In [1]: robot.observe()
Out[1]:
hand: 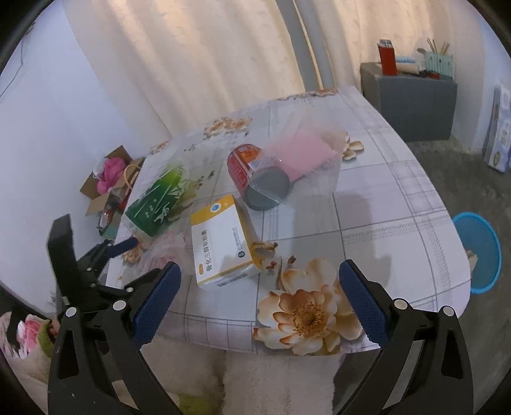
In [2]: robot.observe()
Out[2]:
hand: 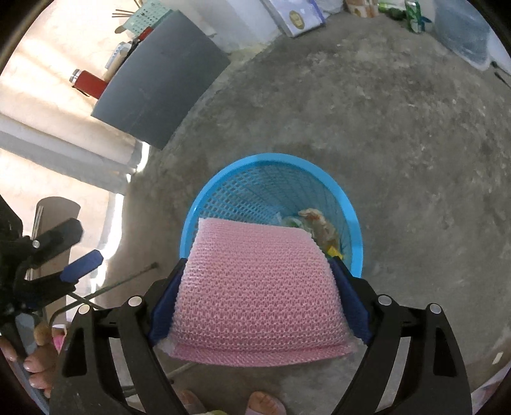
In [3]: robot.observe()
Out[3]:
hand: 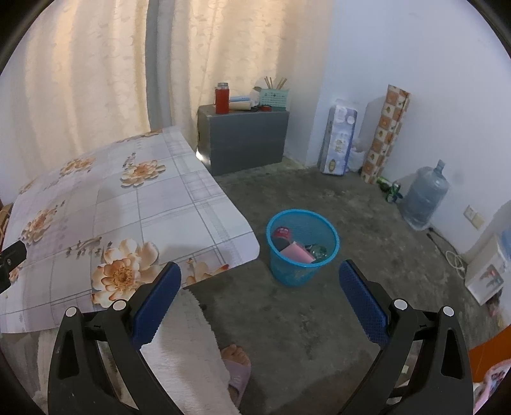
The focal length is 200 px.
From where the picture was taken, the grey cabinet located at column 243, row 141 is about 111.1 cm away.
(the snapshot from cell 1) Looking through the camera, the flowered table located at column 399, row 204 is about 20.1 cm away.
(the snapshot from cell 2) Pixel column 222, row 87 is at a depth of 67.8 cm.
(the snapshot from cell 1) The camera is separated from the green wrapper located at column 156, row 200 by 29.9 cm.
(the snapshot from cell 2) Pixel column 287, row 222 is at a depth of 35.1 cm.
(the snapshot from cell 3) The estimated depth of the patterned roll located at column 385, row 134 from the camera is 108.1 cm.
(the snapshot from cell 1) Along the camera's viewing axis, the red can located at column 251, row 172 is 22.7 cm out.
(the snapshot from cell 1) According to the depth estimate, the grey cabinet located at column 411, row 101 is 63.9 cm from the camera.
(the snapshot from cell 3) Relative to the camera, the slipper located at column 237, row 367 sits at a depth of 41.3 cm.
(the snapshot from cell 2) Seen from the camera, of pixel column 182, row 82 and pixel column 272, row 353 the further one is pixel column 182, row 82.
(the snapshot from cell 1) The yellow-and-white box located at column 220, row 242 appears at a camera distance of 22.1 cm.
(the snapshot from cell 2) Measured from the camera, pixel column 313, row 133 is 44.8 cm away.
